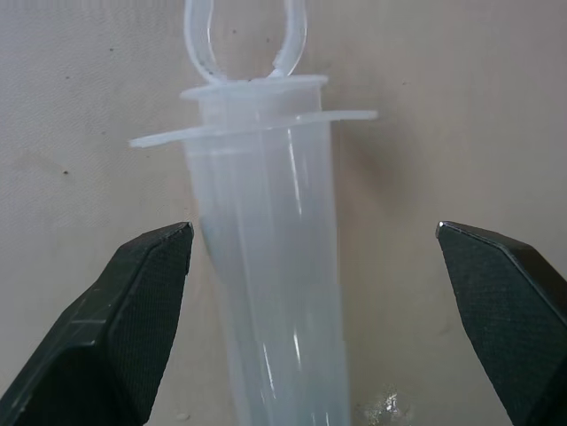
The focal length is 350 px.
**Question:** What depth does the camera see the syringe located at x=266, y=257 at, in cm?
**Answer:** approx. 9 centimeters

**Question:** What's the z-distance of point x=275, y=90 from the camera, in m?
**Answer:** approx. 0.08 meters

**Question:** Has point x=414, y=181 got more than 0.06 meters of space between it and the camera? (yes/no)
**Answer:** yes

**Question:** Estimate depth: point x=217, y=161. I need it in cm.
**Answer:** approx. 9 centimeters

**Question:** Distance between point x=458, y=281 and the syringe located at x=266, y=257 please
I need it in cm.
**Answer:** approx. 5 centimeters

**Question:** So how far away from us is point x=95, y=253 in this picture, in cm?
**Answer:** approx. 11 centimeters

